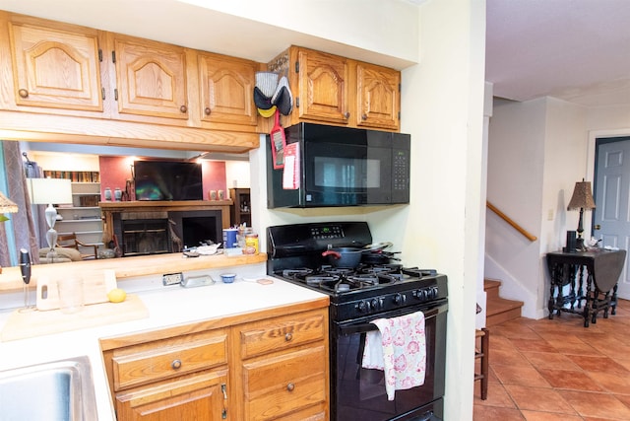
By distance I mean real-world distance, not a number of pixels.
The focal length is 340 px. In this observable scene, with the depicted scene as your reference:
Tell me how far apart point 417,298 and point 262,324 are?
2.63 feet

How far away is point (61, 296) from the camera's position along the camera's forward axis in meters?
1.38

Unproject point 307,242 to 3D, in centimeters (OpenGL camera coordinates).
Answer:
(-5, -19, -208)

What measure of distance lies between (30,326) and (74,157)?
6842 millimetres

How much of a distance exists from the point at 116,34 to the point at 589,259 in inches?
168

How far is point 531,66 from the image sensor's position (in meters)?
2.75

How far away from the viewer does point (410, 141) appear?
201cm

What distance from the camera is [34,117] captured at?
55.8 inches

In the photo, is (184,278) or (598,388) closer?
(184,278)

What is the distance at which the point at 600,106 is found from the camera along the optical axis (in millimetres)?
3861

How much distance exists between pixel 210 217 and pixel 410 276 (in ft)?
18.9

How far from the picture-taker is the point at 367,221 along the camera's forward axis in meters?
2.41

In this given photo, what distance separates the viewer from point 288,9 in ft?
5.03

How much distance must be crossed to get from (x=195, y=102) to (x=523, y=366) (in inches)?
119

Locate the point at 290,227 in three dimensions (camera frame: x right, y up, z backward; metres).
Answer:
(-0.15, -0.10, -2.06)

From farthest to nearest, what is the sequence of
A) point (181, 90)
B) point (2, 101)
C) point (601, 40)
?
point (601, 40), point (181, 90), point (2, 101)

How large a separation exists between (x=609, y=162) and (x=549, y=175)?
5.04ft

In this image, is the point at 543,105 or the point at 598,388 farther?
the point at 543,105

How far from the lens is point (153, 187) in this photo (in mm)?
6492

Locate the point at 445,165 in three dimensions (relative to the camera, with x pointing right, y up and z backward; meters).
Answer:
(0.71, 0.25, -1.82)

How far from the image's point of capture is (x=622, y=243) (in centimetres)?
429

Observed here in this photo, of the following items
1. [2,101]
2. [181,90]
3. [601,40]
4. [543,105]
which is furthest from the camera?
[543,105]

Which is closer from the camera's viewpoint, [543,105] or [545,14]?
[545,14]
